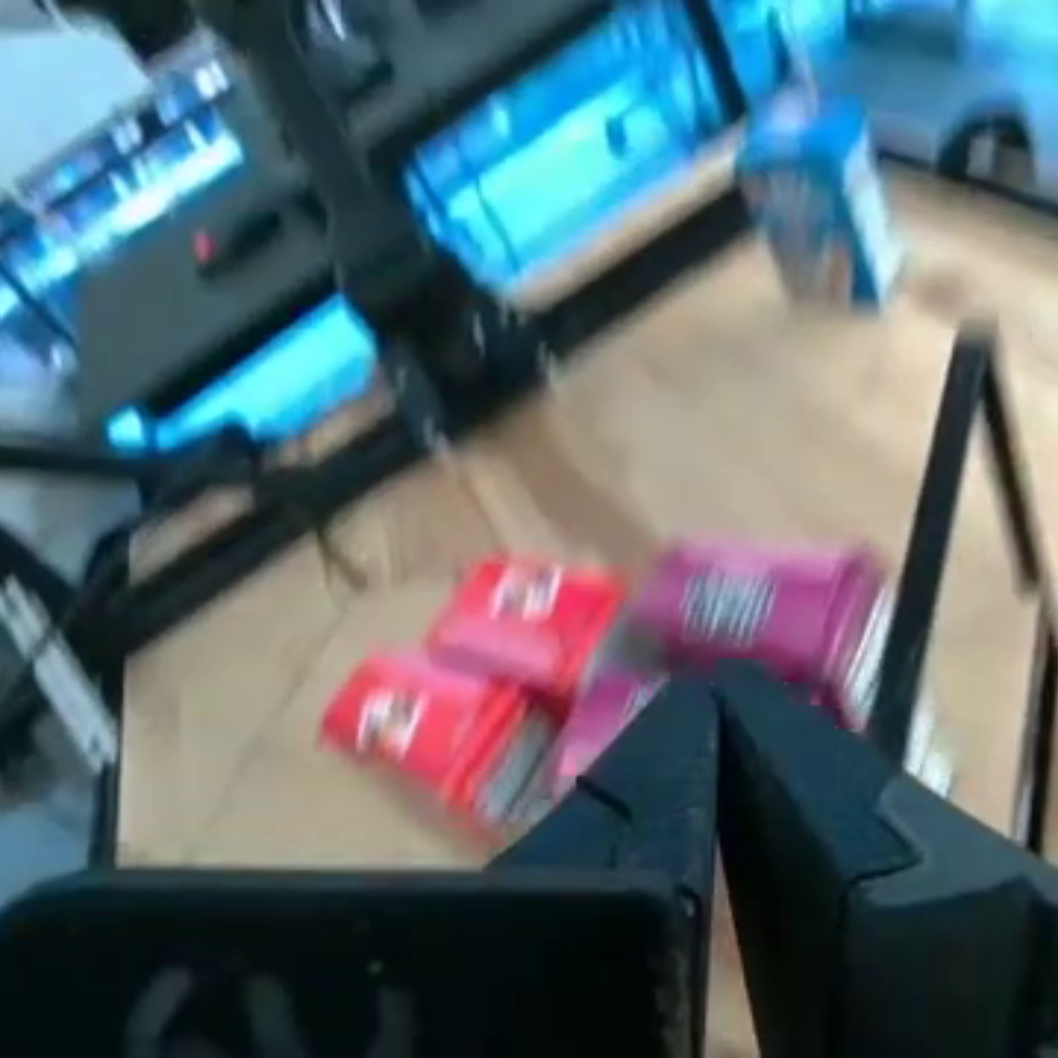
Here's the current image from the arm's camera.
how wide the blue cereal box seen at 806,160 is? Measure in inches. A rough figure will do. 3 inches.
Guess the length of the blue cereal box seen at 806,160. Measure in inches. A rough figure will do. 5 inches.
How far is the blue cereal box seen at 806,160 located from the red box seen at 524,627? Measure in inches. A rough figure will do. 16 inches.
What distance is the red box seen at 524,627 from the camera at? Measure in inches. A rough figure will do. 13 inches.
